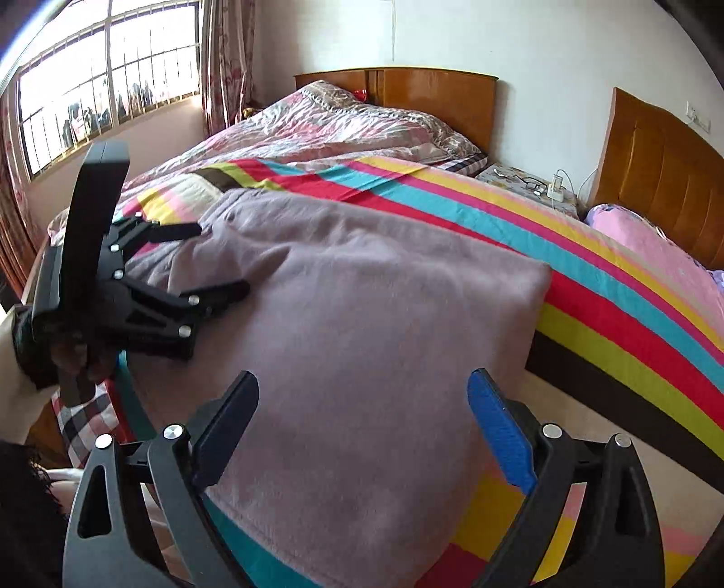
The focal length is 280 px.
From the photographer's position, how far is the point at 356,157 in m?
0.949

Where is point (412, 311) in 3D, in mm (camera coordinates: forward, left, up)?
(162, -28, -7)

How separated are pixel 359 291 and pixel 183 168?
1501 millimetres

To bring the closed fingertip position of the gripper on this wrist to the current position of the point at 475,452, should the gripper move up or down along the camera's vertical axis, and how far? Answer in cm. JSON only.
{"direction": "down", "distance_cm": 3.8}

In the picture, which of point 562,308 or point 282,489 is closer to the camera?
point 282,489

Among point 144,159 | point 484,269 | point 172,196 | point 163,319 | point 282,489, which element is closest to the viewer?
point 282,489

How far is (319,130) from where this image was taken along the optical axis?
133.9cm

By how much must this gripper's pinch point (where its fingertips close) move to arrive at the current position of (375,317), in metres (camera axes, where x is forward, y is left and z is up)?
(0.031, -0.005, 0.026)

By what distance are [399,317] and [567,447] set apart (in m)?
0.114

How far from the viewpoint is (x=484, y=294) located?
175 millimetres

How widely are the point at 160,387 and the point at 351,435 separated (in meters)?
0.117

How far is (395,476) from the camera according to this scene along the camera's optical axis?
0.337 feet

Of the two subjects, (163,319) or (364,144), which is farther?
(364,144)

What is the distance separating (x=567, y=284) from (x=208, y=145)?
168.7cm

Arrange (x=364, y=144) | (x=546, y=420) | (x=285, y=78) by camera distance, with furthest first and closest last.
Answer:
(x=285, y=78), (x=364, y=144), (x=546, y=420)

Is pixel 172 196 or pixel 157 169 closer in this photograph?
pixel 172 196

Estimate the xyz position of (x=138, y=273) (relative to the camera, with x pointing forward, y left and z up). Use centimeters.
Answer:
(19.0, 20.4, 2.3)

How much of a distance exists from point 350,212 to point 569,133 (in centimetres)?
146.9

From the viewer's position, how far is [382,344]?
5.85 inches

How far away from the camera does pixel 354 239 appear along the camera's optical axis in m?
0.221

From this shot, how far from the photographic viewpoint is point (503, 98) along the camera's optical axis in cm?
105.5

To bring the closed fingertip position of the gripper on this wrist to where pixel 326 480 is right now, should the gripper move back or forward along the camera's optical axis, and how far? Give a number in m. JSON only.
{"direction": "back", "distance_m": 0.028}

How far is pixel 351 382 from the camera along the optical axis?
0.134 meters

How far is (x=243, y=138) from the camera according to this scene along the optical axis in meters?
1.278

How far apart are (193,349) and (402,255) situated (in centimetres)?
15.2

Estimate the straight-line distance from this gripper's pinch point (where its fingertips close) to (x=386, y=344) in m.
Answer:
0.025

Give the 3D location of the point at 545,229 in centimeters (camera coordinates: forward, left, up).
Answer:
(33.1, -25.9, 10.0)
